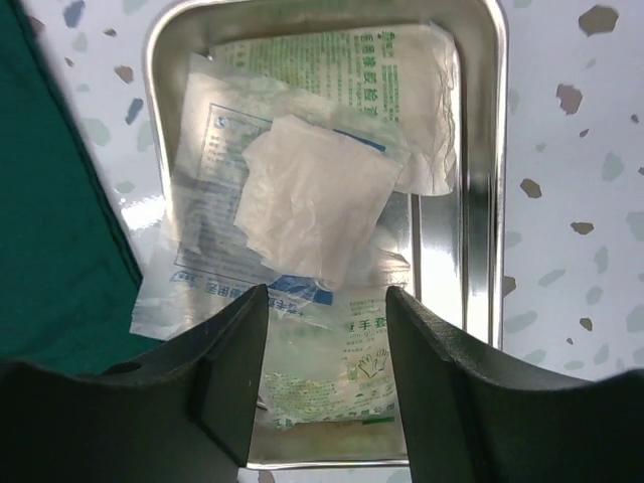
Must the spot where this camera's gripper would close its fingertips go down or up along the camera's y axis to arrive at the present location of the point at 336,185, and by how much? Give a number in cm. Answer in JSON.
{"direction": "up", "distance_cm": 4.7}

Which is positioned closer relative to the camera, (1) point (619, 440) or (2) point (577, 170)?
(1) point (619, 440)

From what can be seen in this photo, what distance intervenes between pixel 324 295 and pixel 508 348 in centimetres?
12.8

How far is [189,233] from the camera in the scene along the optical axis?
18.7 cm

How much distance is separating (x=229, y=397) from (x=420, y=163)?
0.434 feet

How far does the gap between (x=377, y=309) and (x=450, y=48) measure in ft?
0.453

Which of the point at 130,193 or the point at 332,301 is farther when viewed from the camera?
the point at 130,193

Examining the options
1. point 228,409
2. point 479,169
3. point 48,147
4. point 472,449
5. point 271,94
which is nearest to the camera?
point 472,449

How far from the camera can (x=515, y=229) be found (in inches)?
8.90

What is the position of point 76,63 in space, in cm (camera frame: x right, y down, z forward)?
(-14.0, -10.1, 21.5)

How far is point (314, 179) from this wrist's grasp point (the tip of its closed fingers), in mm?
60

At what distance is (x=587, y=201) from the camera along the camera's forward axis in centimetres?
22.0

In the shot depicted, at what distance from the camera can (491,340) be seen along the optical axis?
20.2 centimetres

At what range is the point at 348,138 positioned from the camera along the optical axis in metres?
0.180

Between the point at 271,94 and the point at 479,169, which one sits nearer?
the point at 271,94

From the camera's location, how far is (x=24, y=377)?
0.036 meters

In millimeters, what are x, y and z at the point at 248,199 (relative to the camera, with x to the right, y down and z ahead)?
(-38, -22, 184)

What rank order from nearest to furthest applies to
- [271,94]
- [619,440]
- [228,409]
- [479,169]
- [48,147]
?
[619,440] < [228,409] < [271,94] < [479,169] < [48,147]

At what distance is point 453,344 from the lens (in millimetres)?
89

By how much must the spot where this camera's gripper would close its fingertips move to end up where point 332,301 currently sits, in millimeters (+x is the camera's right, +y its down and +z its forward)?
(3, 9, 50)

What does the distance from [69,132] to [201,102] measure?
0.322ft

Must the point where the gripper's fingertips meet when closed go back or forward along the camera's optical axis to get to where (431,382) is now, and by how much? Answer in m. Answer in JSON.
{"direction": "back", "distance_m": 0.066}

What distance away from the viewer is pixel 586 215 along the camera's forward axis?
22.2 cm

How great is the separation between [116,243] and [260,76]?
0.134 m

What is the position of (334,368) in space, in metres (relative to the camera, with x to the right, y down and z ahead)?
(0.002, 0.065, 0.212)

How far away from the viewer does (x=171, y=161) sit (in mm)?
186

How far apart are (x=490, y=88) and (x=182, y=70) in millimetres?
149
